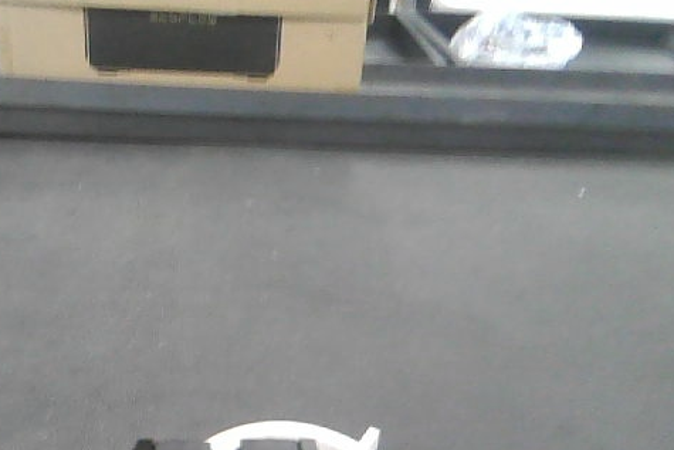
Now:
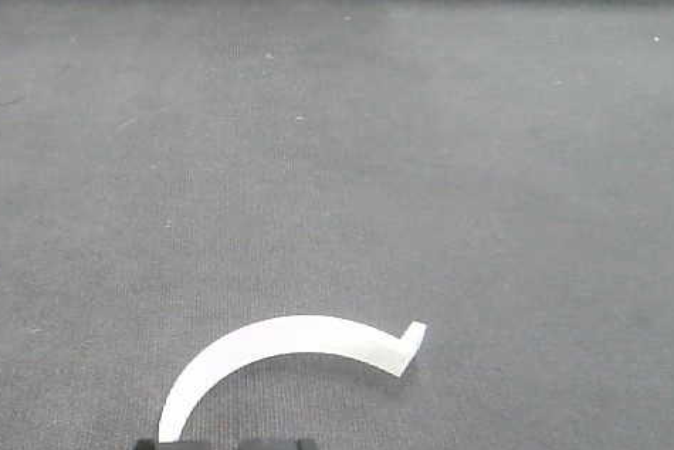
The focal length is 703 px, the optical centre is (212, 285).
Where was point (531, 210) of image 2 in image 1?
[472, 336]
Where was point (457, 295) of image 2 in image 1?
[408, 408]
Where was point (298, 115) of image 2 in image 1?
[274, 253]
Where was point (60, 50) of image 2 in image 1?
[68, 195]
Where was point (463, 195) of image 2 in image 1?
[414, 322]
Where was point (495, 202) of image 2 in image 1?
[442, 329]
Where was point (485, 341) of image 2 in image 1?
[432, 447]
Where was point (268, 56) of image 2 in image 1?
[248, 202]
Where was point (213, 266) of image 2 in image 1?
[199, 381]
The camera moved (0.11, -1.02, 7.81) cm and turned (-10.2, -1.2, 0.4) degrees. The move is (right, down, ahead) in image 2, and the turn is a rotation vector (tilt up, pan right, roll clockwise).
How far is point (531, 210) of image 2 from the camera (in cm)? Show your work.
Match in image 1: (472, 336)
Lens distortion: small
Without the rotation = (472, 336) rotated by (10.2, 1.2, -0.4) degrees = (490, 208)
Parallax in x = 490 − 531 = -41 px
Pixels from centre = 490 − 212 = 278 px
Depth = (focal length × move right − pixels from centre × move ahead) / parallax = (703 × 0.11 − 278 × 7.81) / (-41) = (77.33 − 2171.18) / (-41) = -2093.85 / (-41) = 51.1 cm
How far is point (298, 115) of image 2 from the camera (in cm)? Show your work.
Match in image 1: (274, 253)
Lens distortion: small
Without the rotation = (274, 253) rotated by (10.2, 1.2, -0.4) degrees = (290, 124)
Parallax in y = 124 − 115 = 9 px, too small to triangulate
Depth ≈ 60.6 cm
